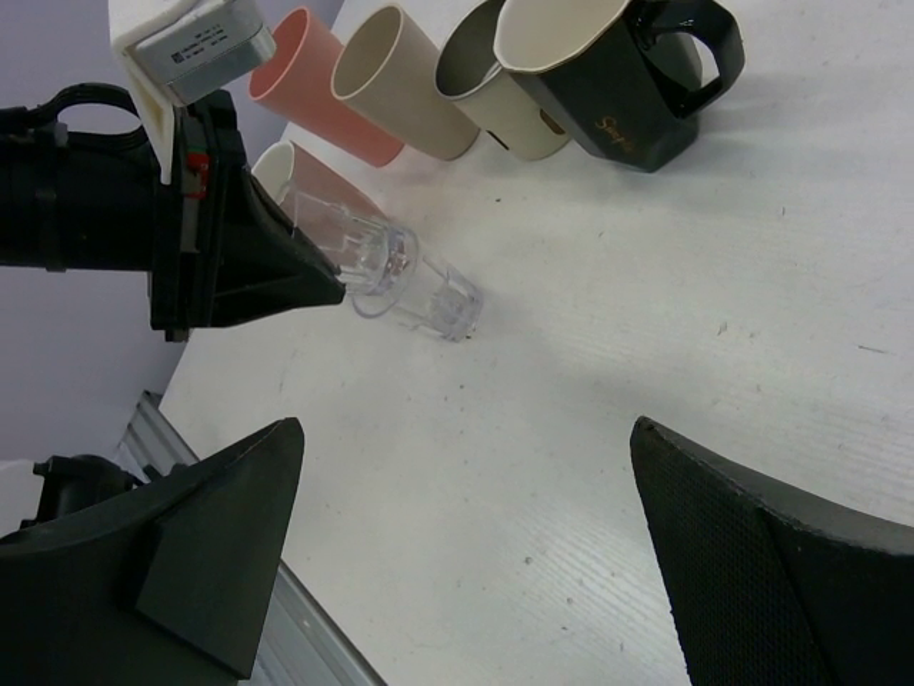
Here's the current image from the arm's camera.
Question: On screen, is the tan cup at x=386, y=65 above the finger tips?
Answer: Yep.

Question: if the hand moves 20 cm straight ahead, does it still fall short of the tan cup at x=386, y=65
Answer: Yep.

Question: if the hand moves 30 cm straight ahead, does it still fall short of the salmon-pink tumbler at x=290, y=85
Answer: Yep.

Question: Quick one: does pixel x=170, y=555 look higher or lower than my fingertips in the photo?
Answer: Lower.

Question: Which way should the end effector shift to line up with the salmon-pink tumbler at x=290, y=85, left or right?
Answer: left

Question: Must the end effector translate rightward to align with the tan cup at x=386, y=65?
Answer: Nope.

